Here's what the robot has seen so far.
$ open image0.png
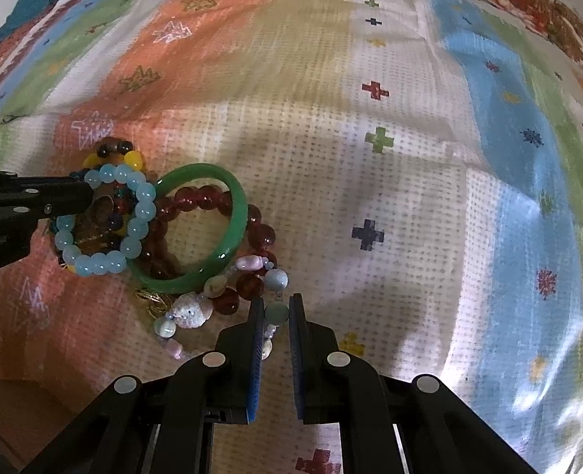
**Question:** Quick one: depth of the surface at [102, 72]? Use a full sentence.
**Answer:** The range from the camera to the surface at [102, 72] is 19.1 centimetres.

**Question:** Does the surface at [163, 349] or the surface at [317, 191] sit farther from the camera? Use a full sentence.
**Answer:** When the surface at [163, 349] and the surface at [317, 191] are compared by camera distance, the farther is the surface at [317, 191].

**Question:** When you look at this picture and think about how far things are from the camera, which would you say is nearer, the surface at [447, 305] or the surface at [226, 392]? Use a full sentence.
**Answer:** Depth-wise, of the surface at [447, 305] and the surface at [226, 392], the nearer is the surface at [226, 392].

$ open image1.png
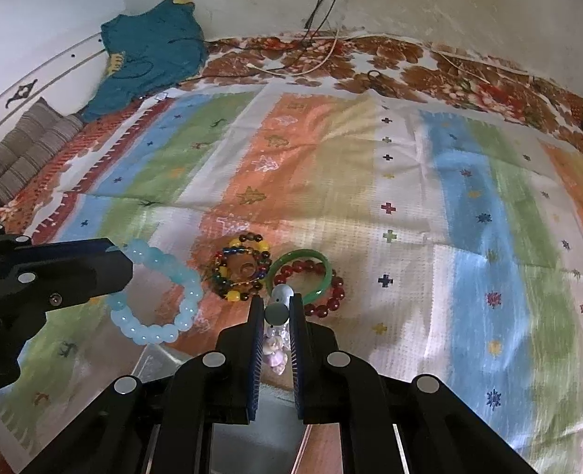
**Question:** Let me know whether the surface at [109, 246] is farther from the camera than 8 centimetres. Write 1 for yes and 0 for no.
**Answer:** 1

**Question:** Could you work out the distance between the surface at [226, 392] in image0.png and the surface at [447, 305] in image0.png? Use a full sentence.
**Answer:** The surface at [447, 305] in image0.png lies at a distance from the surface at [226, 392] in image0.png of about 11.3 centimetres.

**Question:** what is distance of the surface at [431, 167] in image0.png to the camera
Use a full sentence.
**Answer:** The camera is separated from the surface at [431, 167] in image0.png by 14.5 centimetres.

